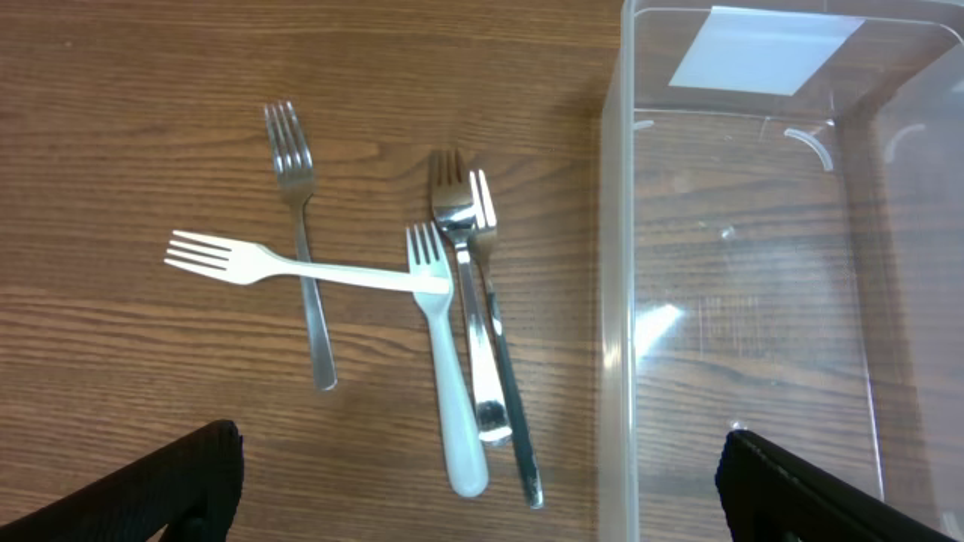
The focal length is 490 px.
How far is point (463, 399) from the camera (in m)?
0.286
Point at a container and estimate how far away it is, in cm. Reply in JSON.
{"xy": [780, 163], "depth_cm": 32.6}
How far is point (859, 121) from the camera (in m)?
0.328
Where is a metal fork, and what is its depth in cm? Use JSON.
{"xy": [454, 205], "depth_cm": 30.8}
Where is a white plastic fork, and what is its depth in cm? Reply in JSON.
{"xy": [238, 262], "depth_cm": 30.5}
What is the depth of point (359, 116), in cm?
33.4
